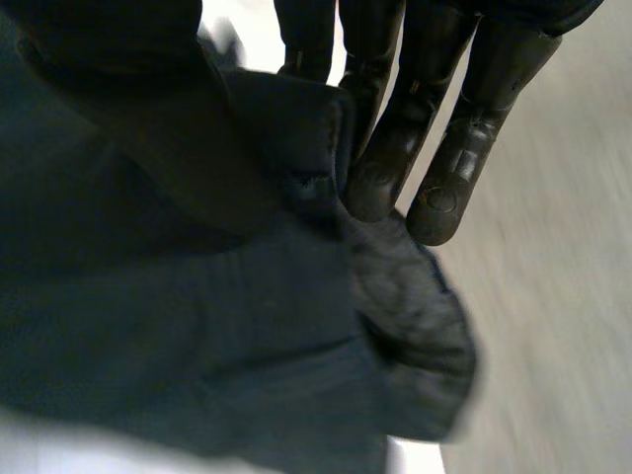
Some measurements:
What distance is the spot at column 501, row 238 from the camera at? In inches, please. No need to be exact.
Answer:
about 23in
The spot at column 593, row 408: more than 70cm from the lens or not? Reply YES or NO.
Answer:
NO
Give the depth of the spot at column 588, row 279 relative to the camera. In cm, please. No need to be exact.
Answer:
about 51cm
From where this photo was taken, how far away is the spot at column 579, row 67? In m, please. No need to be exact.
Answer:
about 0.55m
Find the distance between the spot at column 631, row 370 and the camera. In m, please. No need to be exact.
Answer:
about 0.48m
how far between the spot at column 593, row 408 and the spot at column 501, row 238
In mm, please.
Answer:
about 246mm
